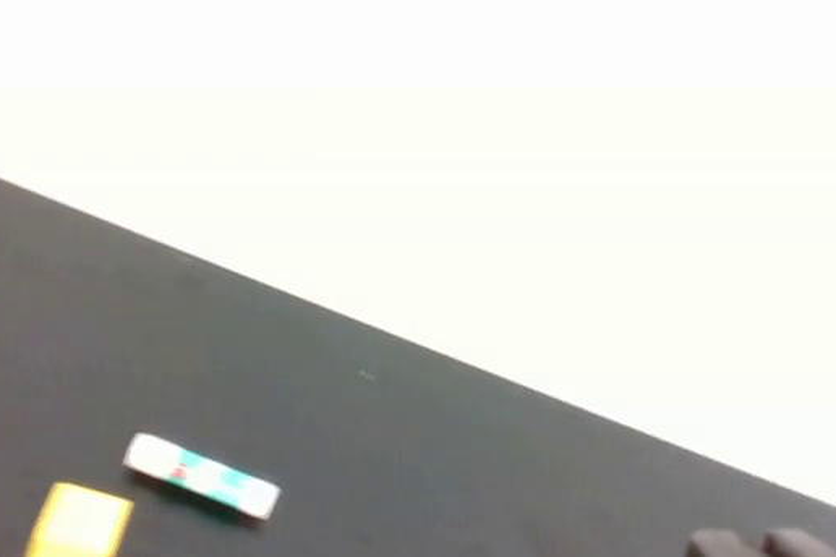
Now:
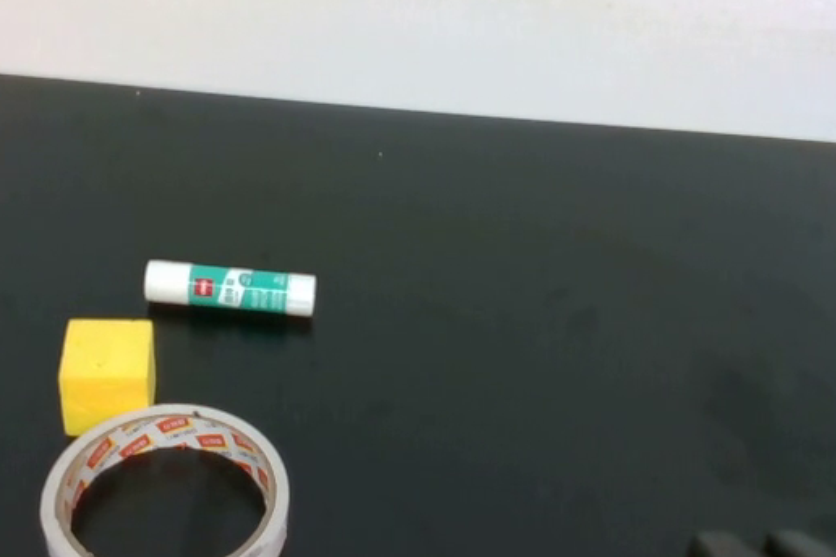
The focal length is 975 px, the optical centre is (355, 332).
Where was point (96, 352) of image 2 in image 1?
[72, 519]
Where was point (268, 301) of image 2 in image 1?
[230, 498]
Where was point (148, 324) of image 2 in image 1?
[124, 502]
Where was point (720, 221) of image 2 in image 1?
[633, 524]
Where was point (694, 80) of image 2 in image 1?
[649, 389]
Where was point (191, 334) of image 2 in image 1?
[156, 508]
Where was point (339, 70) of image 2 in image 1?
[355, 289]
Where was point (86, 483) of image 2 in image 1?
out of view
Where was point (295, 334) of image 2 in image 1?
[243, 532]
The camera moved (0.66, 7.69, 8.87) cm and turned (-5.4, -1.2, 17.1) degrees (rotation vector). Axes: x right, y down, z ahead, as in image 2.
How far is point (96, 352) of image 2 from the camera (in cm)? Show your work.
Same point in image 1: (72, 519)
Lens distortion: small
With the camera's turn undone = (72, 519) rotated by (5.4, 1.2, -17.1) degrees = (151, 496)
Parallax in y = 496 - 352 = 144 px
Pixels from centre = 496 - 332 = 164 px
Depth = (focal length * move down - pixels from centre * move ahead) / parallax = (975 * 7.69 - 164 * 8.87) / 144 = (7497.75 - 1454.68) / 144 = 6043.07 / 144 = 42.0 cm
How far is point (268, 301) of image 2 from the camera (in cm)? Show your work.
Same point in image 1: (230, 498)
Lens distortion: small
With the camera's turn undone = (230, 498) rotated by (5.4, 1.2, -17.1) degrees = (292, 432)
Parallax in y = 432 - 301 = 131 px
Pixels from centre = 432 - 332 = 100 px
Depth = (focal length * move down - pixels from centre * move ahead) / parallax = (975 * 7.69 - 100 * 8.87) / 131 = (7497.75 - 887) / 131 = 6610.75 / 131 = 50.5 cm
